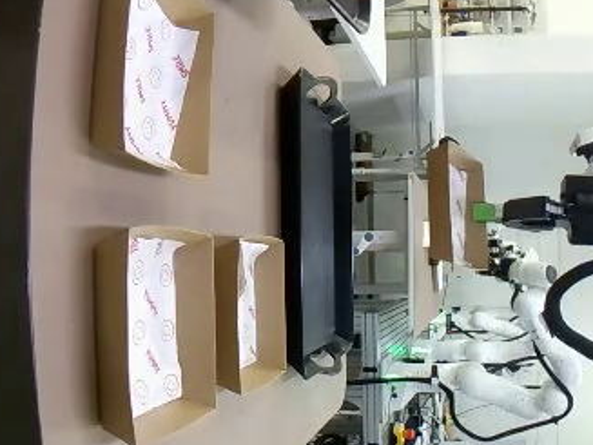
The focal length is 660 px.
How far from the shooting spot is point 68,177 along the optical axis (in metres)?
0.395

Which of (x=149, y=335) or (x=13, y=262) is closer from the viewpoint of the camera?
(x=13, y=262)

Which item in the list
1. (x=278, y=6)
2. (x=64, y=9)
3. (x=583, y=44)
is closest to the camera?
(x=64, y=9)

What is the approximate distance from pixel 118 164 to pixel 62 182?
0.067 m

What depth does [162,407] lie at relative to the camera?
0.489 metres

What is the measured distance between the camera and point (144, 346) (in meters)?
0.473

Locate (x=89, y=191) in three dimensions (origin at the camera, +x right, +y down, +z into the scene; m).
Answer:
(-0.135, -0.022, 0.417)

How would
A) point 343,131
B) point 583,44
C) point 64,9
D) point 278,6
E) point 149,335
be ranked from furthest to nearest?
1. point 583,44
2. point 343,131
3. point 278,6
4. point 149,335
5. point 64,9

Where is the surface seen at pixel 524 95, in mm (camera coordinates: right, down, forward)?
(1545, -907, 4297)

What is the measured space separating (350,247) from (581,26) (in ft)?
11.938

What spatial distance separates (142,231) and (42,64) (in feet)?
0.448

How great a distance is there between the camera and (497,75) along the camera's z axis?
163.10 inches

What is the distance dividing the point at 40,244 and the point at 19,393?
9.3 cm

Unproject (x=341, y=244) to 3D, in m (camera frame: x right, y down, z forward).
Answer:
(0.071, 0.034, 1.032)

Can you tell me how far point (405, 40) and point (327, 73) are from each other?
325.2 cm

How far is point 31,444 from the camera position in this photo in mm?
310

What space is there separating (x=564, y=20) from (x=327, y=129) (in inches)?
143.17

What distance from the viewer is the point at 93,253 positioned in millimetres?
420

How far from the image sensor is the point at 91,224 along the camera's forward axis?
0.419 m

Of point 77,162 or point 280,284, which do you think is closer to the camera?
point 77,162

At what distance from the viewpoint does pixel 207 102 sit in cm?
55.0

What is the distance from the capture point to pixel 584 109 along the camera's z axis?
168.86 inches
